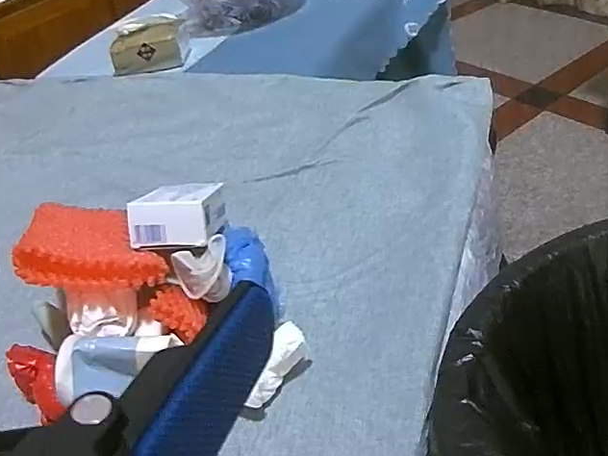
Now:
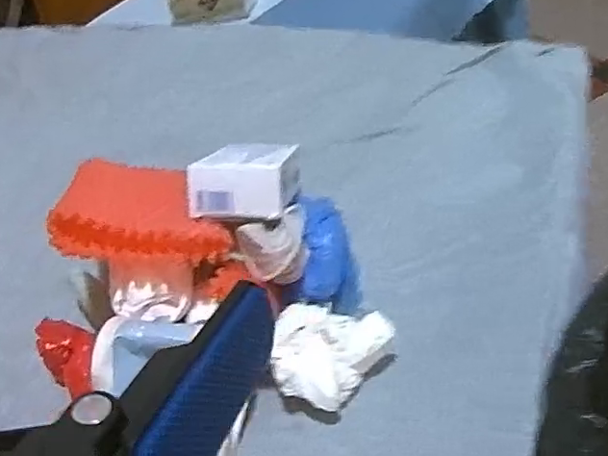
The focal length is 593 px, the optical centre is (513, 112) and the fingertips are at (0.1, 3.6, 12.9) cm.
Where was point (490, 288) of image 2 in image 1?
[390, 298]
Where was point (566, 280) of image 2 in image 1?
[457, 289]
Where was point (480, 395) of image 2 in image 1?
[379, 390]
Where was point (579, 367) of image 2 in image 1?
[461, 361]
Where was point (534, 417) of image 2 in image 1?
[423, 406]
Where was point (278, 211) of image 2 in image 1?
[204, 239]
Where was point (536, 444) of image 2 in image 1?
[424, 429]
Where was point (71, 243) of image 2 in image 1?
[33, 274]
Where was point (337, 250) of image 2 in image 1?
[256, 272]
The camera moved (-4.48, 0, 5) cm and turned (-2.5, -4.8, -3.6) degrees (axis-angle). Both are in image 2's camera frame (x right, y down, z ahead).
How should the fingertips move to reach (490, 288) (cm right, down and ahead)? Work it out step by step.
In image 1: (390, 298)
Lens distortion: too large to triangulate
Estimated depth ~ 35.2 cm
Right of the camera ~ -1.4 cm
Down from the camera ~ 10.7 cm
From the fingertips = (right, down, depth) - fingertips = (-1.4, 10.7, 35.2) - (0.1, 3.6, 12.9) = (-1.5, 7.1, 22.3) cm
Is that point where the fingertips would close? no
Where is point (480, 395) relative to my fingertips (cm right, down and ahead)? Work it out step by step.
In image 1: (379, 390)
Lens distortion: too large to triangulate
Estimated depth ~ 28.5 cm
Right of the camera ~ -1.7 cm
Down from the camera ~ 14.8 cm
From the fingertips = (right, down, depth) - fingertips = (-1.7, 14.8, 28.5) - (0.1, 3.6, 12.9) = (-1.8, 11.2, 15.6) cm
Is that point where the fingertips would close? no
